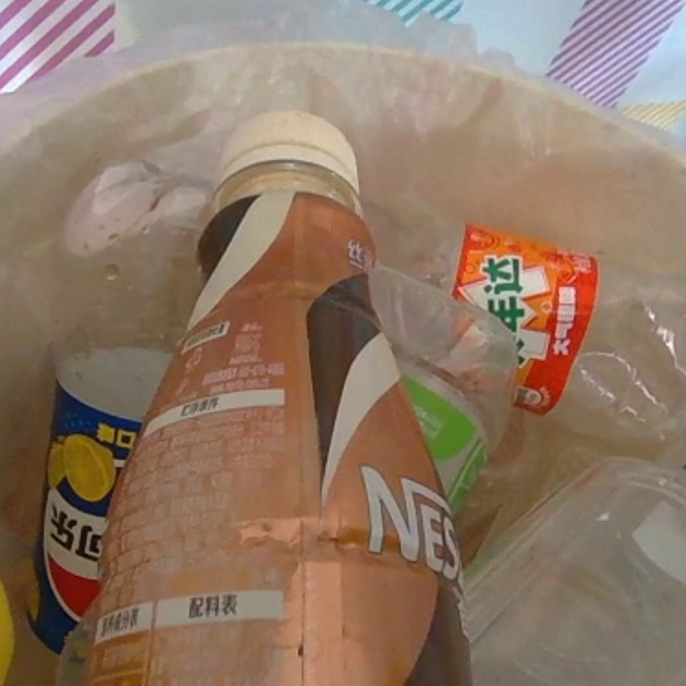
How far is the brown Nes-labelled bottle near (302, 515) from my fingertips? It measures 0.6 inches.
